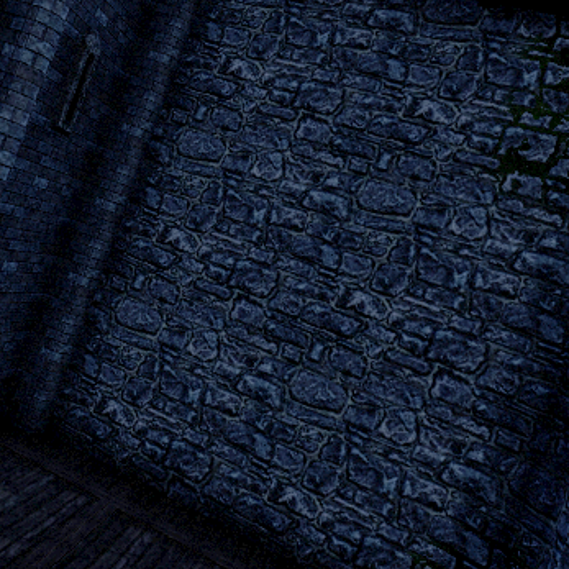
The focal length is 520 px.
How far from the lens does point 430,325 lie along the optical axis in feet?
29.5

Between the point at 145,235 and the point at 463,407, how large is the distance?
618cm

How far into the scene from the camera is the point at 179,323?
380 inches

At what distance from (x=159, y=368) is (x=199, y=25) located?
6.60 meters

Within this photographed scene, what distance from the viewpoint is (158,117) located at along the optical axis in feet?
31.8

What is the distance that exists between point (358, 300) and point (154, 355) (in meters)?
3.81

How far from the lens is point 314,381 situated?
9279 mm

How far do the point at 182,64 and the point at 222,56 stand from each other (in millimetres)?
801

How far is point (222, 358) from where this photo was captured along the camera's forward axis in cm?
952

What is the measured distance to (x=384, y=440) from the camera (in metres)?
9.11

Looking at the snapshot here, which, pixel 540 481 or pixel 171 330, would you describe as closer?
pixel 540 481

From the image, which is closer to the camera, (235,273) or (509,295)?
(509,295)

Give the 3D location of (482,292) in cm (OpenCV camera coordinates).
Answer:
(313, 7, 888)

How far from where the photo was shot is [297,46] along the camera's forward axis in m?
9.32

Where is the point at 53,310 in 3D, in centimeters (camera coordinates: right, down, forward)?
(-440, 48, 966)

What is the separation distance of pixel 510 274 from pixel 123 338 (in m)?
6.78

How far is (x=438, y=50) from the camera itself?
8.96 m

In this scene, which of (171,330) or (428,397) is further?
(171,330)

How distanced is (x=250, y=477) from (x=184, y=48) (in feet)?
26.2

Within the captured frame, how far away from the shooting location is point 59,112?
26.3 feet

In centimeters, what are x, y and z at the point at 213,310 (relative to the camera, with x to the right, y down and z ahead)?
(-131, 44, 954)
